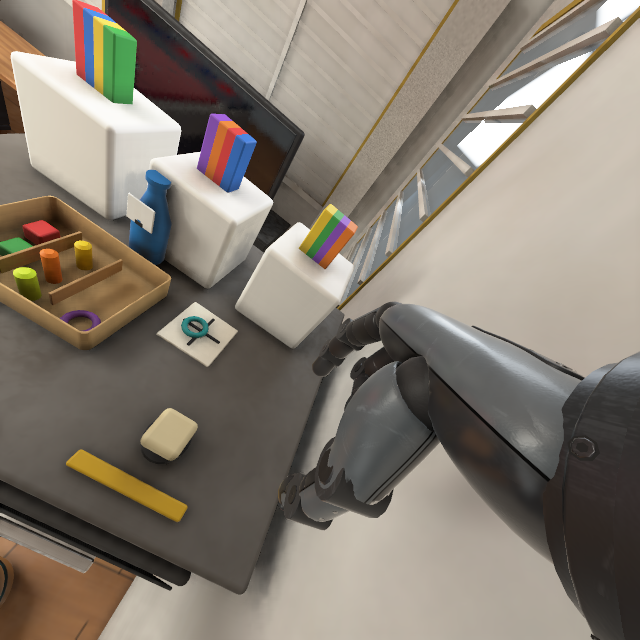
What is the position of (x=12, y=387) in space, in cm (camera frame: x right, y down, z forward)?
(-36.2, 8.0, 29.9)

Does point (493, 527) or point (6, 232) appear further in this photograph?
point (6, 232)

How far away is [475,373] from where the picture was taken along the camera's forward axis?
0.210ft

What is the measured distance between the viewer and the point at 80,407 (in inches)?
12.66

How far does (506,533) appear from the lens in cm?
16.7

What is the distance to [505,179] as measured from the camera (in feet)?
1.620

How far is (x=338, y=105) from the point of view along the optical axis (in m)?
1.801

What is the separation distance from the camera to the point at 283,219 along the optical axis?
7.683ft

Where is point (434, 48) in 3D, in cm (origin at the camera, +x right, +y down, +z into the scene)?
(64.6, -153.1, 143.2)

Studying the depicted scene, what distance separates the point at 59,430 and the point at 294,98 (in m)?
2.329

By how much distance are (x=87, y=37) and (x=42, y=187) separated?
25.3 cm

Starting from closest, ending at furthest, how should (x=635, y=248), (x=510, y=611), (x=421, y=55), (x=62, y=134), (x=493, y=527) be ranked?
(x=510, y=611)
(x=493, y=527)
(x=635, y=248)
(x=62, y=134)
(x=421, y=55)

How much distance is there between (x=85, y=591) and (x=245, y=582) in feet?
4.522

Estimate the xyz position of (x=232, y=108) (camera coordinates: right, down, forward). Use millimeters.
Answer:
(-525, -1268, 1522)

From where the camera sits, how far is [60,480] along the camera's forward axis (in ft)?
0.917

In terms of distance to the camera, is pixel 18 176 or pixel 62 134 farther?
pixel 18 176

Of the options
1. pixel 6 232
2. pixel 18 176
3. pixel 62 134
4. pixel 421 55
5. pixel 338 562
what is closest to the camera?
pixel 338 562

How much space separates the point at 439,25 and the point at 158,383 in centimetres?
227.8

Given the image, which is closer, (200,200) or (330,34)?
(200,200)

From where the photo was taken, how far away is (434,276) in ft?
1.610

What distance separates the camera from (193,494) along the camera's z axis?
13.17 inches

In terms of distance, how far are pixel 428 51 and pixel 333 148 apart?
75.7 centimetres

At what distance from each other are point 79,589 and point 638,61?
2167 millimetres
